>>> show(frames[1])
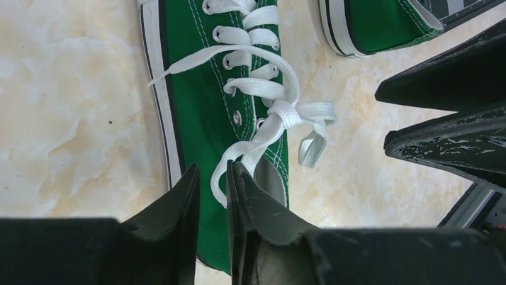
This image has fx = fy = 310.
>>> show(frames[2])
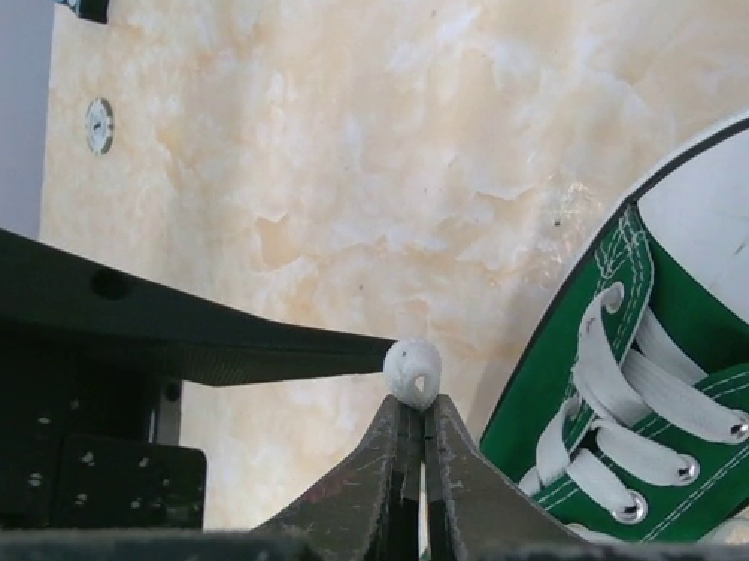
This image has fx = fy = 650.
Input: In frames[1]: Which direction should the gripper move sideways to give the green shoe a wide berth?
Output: left
